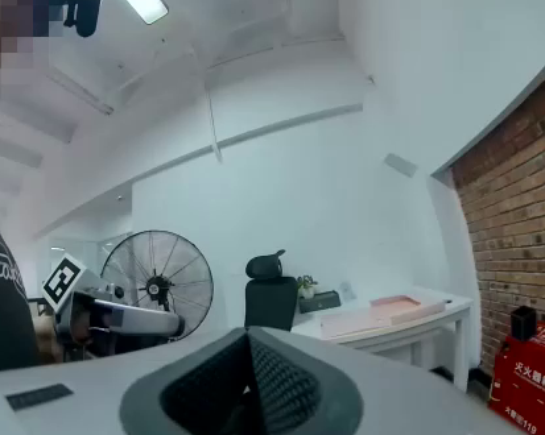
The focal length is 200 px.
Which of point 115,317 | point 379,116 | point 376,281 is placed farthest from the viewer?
point 379,116

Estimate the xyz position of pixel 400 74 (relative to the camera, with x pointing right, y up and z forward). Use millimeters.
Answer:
(860, 940, 1054)

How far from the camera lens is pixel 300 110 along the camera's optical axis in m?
1.49

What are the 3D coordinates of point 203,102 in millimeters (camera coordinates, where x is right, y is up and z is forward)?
(-641, 1123, 1702)

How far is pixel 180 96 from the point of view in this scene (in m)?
1.79

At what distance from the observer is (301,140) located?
1.49 meters

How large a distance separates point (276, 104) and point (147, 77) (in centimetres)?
174.6

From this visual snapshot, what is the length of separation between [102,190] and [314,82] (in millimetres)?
2425

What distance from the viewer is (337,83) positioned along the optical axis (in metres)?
1.48

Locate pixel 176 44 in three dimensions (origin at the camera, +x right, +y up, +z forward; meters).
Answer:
(-0.938, 1.799, 1.530)

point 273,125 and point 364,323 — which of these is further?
point 273,125

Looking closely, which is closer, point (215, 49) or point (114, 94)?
point (215, 49)

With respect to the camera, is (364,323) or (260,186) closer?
(364,323)

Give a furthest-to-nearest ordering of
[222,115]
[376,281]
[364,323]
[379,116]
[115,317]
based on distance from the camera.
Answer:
[222,115]
[379,116]
[376,281]
[364,323]
[115,317]

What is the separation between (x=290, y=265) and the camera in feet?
4.34

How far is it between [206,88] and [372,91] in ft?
5.00

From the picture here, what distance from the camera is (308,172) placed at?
1434mm

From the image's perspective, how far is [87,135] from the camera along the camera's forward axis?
82.02 inches

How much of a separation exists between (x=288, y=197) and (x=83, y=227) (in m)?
2.93

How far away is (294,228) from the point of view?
4.495 feet

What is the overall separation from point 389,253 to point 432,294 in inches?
16.26

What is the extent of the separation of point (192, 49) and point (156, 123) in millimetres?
853

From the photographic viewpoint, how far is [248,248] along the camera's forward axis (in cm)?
139.8
